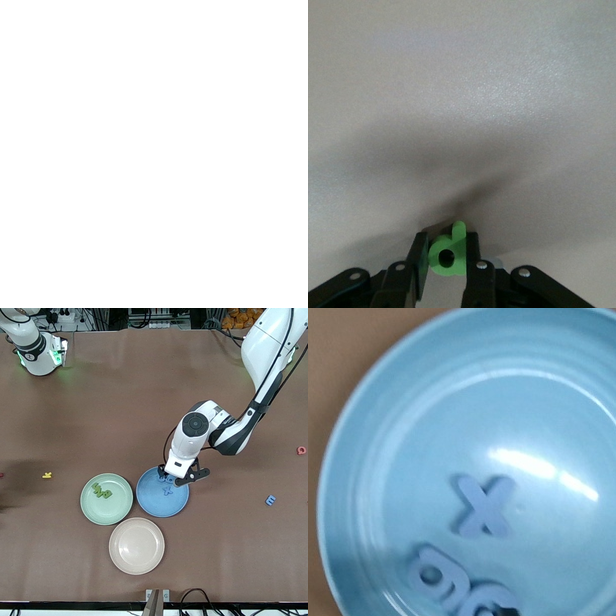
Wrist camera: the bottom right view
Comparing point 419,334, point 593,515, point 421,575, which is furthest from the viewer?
point 593,515

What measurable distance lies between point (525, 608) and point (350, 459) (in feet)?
0.39

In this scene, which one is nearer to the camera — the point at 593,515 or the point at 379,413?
the point at 379,413

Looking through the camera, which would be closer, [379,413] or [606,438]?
[379,413]

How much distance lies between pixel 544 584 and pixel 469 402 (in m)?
0.10

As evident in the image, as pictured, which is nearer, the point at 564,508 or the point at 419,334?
the point at 419,334

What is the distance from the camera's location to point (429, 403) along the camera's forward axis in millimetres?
186

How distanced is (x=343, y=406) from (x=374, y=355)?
0.094 feet

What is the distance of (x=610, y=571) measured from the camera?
0.21 metres

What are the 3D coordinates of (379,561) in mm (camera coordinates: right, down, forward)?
(-40, 48, 184)

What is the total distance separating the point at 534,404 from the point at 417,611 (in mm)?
119

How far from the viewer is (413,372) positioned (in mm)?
174

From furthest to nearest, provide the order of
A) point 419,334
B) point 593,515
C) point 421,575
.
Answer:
point 593,515
point 421,575
point 419,334

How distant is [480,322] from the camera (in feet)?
0.58

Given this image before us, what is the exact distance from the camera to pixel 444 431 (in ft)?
0.63

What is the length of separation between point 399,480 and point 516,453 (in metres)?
0.06

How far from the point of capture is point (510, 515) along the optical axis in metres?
0.20

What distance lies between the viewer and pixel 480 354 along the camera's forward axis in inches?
7.30

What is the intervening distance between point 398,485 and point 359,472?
0.02m

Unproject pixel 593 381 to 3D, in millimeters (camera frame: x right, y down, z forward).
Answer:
(64, -40, 203)

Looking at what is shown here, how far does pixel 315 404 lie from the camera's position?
18.3 centimetres

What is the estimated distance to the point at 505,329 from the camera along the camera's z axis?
0.598ft

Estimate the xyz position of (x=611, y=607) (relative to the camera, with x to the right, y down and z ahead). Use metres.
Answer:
(0.080, 0.078, 0.215)
